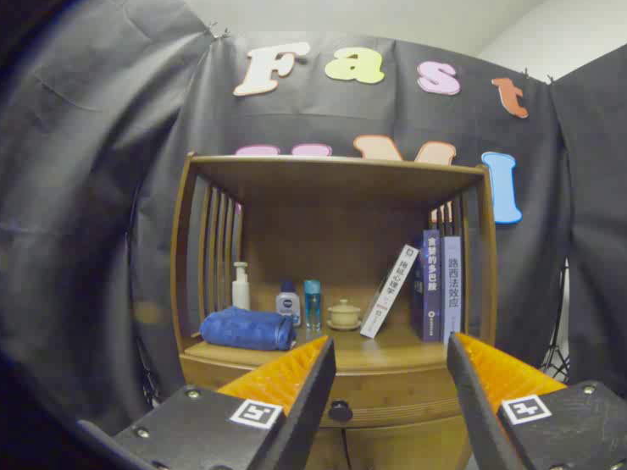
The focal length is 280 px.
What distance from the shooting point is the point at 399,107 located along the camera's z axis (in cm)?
92.9

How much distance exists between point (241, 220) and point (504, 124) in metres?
1.127

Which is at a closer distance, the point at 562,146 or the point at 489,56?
the point at 562,146

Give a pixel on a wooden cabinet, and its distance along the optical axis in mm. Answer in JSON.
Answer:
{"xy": [336, 195], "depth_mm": 644}

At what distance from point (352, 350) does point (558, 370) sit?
42.36 inches

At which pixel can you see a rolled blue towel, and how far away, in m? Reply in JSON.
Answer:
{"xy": [247, 329], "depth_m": 0.474}

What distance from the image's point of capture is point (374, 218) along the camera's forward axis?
2.510 feet

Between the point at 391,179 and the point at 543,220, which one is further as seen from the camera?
the point at 543,220

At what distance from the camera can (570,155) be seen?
782 mm

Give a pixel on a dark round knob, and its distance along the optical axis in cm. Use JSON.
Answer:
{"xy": [340, 409], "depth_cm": 33.3}

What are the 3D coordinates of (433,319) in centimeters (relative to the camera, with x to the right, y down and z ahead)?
(23.0, 19.8, 49.2)

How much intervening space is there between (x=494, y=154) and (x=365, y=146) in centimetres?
51.1

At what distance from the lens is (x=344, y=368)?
39.4cm

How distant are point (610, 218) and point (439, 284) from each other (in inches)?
32.59

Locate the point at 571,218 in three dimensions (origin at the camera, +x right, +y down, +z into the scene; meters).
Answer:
(1.038, -0.082, 0.770)

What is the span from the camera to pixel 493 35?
134.7 centimetres

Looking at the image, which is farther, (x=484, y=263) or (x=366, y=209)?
(x=366, y=209)

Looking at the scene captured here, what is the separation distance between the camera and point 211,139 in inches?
37.13

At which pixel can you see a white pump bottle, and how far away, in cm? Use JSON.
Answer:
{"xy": [241, 285], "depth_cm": 66.2}

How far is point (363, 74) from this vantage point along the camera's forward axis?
3.154ft

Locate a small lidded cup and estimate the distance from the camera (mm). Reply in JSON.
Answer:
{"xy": [345, 313], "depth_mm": 625}

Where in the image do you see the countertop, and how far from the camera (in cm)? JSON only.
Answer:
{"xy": [399, 356], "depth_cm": 42.5}

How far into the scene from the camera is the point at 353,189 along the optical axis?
0.598m
